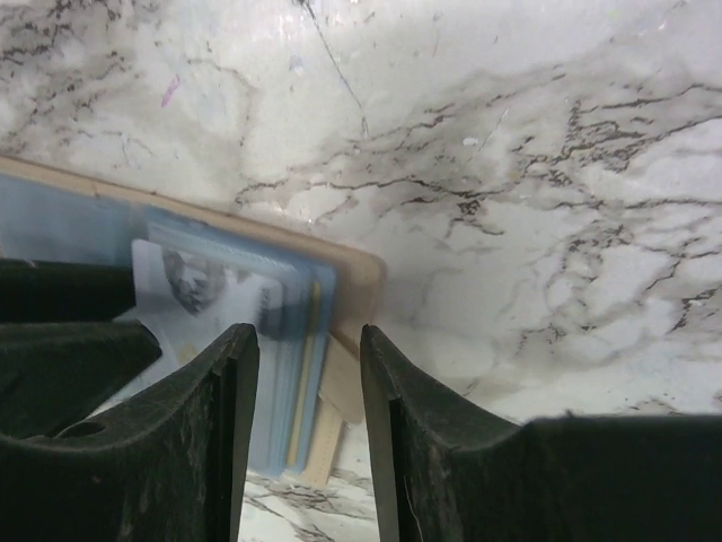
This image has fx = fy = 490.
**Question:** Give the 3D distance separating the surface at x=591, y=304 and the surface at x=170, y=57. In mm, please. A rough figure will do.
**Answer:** 141 mm.

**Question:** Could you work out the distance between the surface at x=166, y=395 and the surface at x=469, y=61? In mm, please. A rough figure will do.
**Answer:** 104 mm.

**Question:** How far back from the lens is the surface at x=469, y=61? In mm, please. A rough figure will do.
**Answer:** 123 mm.

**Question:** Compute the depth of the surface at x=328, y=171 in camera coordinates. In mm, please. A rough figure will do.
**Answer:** 144 mm.

